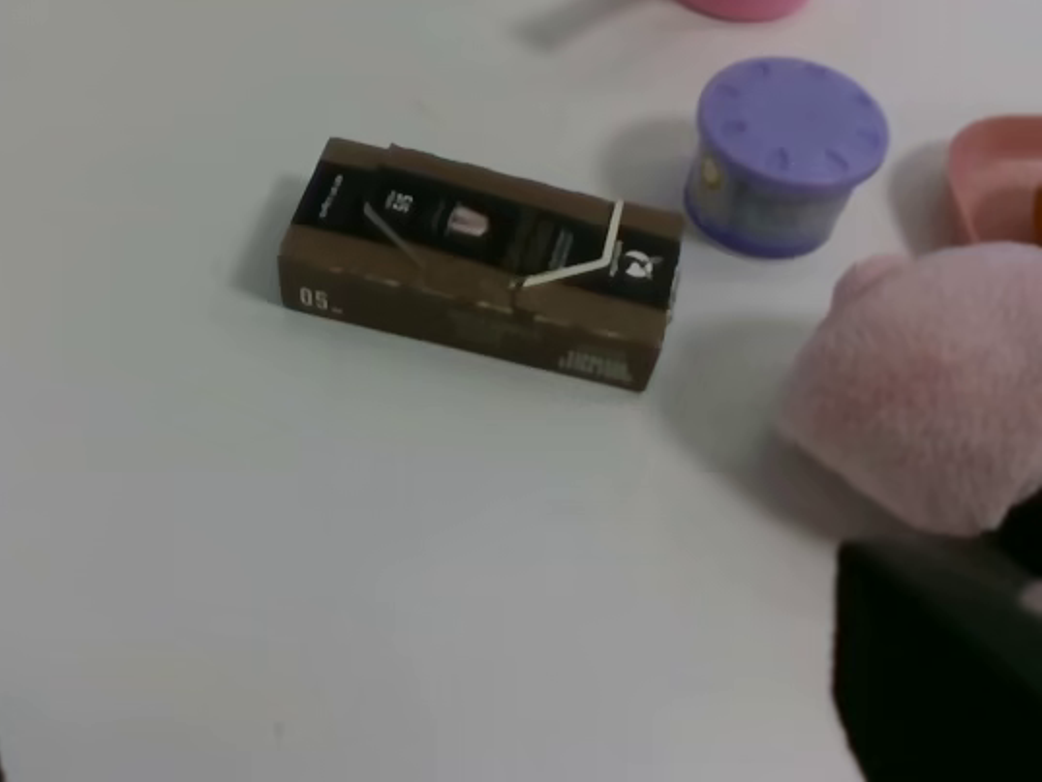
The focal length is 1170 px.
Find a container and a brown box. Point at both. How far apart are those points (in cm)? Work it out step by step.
Container: pixel (795, 134), depth ≈ 47.9 cm
Brown box: pixel (411, 244), depth ≈ 45.8 cm
Offset across the image ≈ 16.2 cm
Depth offset = 47.9 - 45.8 = 2.1 cm
Distance = √(offset across the image² + depth offset²) = √(16.2² + 2.1²) = 16.3 cm
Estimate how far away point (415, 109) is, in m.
0.57
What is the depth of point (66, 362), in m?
0.46
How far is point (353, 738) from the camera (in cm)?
37.4
